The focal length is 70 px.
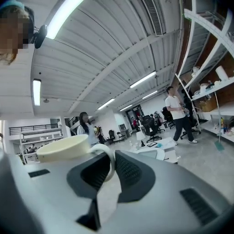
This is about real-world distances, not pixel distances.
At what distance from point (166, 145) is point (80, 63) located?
111.39 inches

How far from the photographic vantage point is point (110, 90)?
11.029 ft

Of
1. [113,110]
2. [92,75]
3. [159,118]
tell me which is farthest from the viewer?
[113,110]

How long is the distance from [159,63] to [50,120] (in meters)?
11.56

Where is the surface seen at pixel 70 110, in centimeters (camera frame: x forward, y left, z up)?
(346.2, 266.0, 35.4)

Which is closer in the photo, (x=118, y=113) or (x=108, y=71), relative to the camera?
(x=108, y=71)

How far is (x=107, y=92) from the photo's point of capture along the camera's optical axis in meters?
3.48

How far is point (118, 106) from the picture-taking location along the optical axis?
6017mm

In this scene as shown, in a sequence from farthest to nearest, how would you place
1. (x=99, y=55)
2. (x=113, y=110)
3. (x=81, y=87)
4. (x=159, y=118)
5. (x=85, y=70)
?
(x=113, y=110) > (x=159, y=118) > (x=81, y=87) > (x=85, y=70) > (x=99, y=55)

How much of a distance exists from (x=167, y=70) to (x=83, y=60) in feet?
12.62

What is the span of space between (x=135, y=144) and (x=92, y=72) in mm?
2546

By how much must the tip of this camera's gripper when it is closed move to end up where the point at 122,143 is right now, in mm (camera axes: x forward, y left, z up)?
(4490, -423, -1794)

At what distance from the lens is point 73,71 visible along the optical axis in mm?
1601

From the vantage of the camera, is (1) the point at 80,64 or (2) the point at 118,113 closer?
(1) the point at 80,64

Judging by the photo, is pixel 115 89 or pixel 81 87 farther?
pixel 115 89

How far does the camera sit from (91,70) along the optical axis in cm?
183.1

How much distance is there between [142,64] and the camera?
2.24 m

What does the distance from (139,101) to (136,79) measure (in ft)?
9.18

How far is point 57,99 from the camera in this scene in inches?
77.45

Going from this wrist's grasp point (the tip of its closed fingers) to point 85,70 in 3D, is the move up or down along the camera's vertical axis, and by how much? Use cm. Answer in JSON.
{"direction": "up", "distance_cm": 149.6}

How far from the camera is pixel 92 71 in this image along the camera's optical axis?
1908 mm

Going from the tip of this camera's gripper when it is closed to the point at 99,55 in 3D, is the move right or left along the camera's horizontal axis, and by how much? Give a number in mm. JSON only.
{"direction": "left", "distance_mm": 443}

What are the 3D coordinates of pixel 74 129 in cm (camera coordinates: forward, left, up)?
(739.0, 514.9, -154.6)

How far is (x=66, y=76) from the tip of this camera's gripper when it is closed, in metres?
2.50

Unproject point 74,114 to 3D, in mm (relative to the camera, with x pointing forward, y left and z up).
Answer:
(4091, 2796, 164)

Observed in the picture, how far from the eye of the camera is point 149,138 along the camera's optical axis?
3400 millimetres

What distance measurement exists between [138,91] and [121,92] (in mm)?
1428
